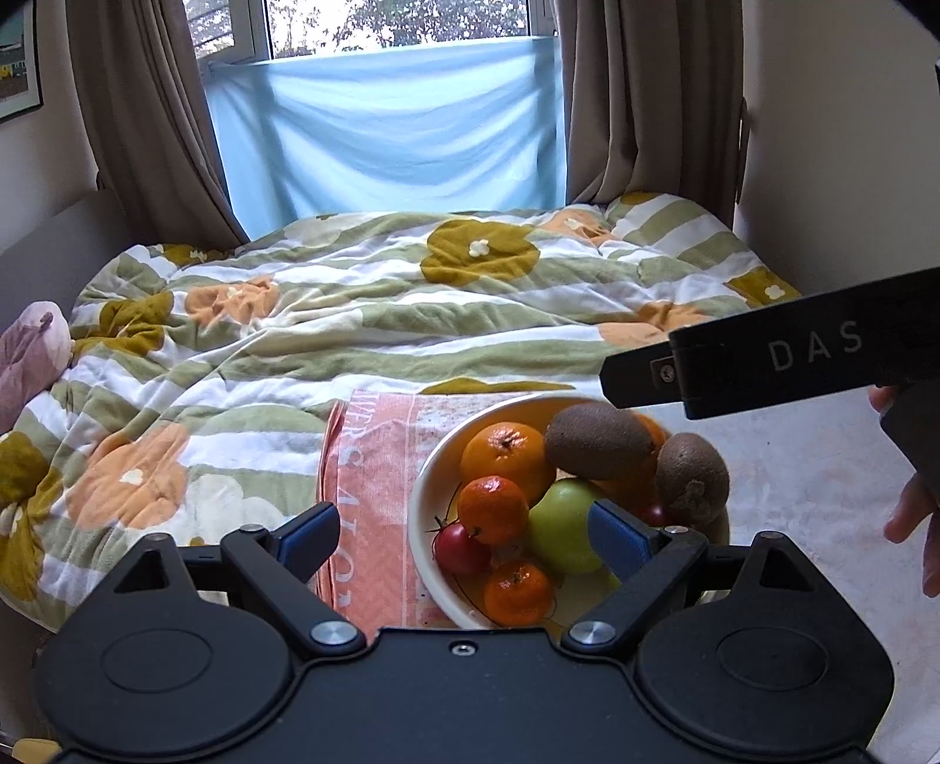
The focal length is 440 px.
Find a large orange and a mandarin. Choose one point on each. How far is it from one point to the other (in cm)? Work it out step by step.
Large orange: at (507, 459), depth ≈ 25.5 cm
Mandarin: at (492, 508), depth ≈ 22.6 cm
Offset in the image plane ≈ 2.5 cm
Depth offset = 25.5 - 22.6 = 2.9 cm
Distance = √(offset in the image plane² + depth offset²) = √(2.5² + 2.9²) = 3.8 cm
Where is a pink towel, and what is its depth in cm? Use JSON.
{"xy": [369, 470], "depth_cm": 32.1}
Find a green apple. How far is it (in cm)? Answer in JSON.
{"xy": [559, 529], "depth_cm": 22.3}
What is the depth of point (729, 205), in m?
1.169
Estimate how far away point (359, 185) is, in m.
1.303
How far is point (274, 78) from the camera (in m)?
1.009
